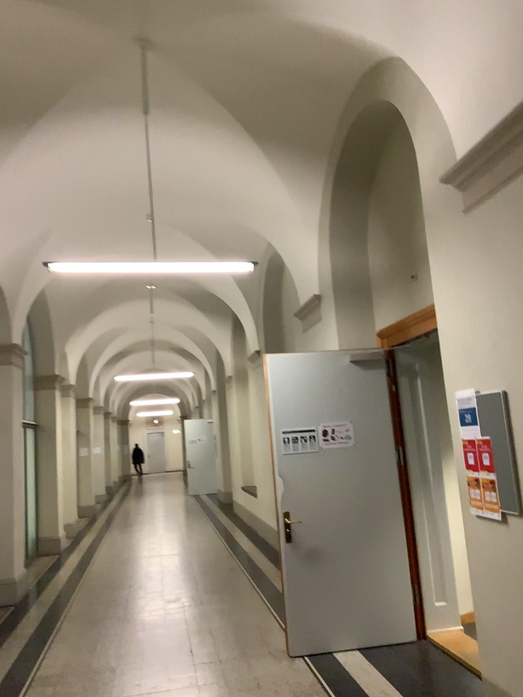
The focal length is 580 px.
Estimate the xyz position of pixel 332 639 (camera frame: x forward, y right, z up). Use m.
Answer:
(4.46, 0.55, -2.30)

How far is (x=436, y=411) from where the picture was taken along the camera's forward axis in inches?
196

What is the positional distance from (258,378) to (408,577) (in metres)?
1.99

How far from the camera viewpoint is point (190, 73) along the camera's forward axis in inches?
191

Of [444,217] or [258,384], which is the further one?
[258,384]

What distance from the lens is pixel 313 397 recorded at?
4781 mm

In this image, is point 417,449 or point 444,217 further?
point 417,449

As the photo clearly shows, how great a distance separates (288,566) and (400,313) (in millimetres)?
2170

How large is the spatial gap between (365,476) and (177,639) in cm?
200

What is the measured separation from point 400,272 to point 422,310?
605 millimetres

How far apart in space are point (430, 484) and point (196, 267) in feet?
8.67

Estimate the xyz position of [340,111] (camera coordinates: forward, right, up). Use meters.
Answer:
(4.87, 0.67, 1.93)

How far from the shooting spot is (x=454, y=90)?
9.90 ft

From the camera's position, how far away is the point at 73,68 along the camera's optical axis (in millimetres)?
4629

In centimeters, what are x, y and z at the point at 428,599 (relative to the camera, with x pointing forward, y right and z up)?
(468, 135, -209)

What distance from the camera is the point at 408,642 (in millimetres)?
4387

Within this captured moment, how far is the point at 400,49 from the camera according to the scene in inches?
136

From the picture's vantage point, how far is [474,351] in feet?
9.99

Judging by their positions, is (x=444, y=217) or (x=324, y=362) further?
(x=324, y=362)

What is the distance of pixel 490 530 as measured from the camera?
3.01m

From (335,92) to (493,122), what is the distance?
2.22 metres
